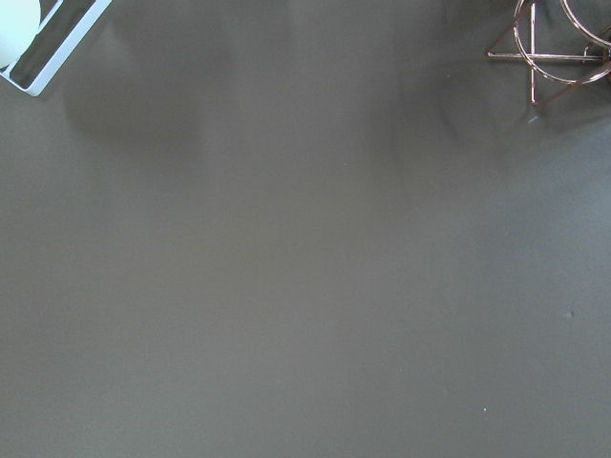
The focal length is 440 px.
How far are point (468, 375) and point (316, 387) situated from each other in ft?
0.420

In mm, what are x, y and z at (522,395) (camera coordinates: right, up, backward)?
(182, -138, -373)

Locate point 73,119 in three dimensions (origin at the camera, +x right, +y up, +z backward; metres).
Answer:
(-0.198, 0.096, -0.379)

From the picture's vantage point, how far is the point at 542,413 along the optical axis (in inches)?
14.68

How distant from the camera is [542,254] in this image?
0.377 m

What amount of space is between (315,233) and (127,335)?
0.180 metres

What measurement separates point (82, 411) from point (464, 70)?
0.434m

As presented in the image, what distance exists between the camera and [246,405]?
37.1 centimetres

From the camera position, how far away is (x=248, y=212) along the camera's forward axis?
0.377 m

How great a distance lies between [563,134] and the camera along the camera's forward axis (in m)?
0.381

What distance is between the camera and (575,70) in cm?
38.2

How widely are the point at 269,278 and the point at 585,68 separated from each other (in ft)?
1.074

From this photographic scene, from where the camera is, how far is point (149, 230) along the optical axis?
1.233 feet

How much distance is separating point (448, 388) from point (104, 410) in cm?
28.8

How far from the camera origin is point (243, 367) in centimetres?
37.2

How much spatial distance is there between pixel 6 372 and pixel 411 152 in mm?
390

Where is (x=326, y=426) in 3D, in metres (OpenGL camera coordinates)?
(0.018, -0.163, -0.371)

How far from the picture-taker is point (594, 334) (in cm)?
37.5
